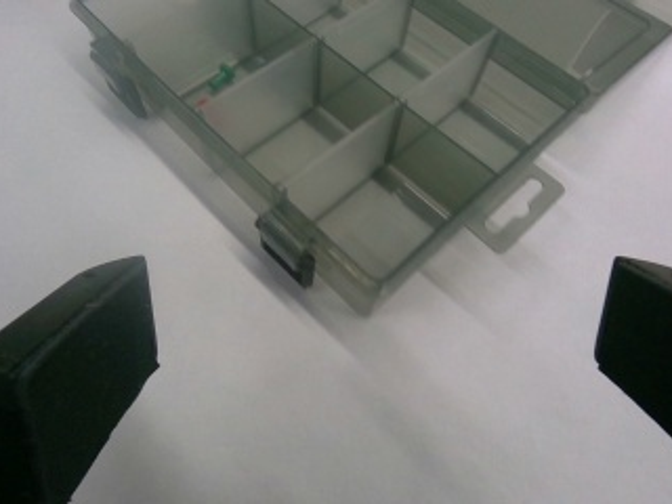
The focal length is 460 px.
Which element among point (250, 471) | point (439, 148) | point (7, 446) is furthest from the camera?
point (439, 148)

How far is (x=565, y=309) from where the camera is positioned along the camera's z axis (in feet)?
0.62

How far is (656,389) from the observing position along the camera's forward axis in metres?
0.08

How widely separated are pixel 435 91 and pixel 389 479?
0.15 meters

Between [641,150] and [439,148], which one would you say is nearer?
[439,148]

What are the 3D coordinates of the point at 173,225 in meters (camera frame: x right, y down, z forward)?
(-0.070, -0.011, 0.197)

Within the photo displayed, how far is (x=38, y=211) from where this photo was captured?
0.20 metres

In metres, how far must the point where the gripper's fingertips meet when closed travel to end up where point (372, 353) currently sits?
0.07

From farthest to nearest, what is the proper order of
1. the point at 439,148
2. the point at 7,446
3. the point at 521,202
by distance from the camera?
the point at 521,202 > the point at 439,148 > the point at 7,446

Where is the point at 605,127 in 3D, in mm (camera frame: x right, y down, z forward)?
(139, -64, 235)

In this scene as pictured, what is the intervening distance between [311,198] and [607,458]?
14.5cm

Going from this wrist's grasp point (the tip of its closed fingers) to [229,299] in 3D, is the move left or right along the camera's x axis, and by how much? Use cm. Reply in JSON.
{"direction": "left", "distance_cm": 5.0}

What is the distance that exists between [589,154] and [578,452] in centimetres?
14.1

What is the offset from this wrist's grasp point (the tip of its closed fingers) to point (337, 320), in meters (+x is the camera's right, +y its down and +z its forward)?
(-0.007, 0.021, 0.069)

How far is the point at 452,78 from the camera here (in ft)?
0.66

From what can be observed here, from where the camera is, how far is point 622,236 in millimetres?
206

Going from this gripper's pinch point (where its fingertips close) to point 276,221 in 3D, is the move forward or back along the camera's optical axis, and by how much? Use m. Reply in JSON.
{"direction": "forward", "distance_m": 0.049}

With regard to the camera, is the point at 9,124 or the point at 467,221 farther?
the point at 9,124

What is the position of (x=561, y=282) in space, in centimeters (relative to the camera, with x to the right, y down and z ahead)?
(9.6, 1.3, 19.4)

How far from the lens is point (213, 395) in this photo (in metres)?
0.17

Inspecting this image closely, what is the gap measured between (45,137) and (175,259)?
9.4 cm

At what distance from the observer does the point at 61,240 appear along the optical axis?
0.19 m

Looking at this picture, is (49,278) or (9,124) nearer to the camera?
(49,278)

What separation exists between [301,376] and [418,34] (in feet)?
0.65

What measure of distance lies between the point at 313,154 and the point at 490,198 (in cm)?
8.7

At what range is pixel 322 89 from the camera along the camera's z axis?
0.708ft

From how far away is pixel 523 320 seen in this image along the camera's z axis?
0.19 meters
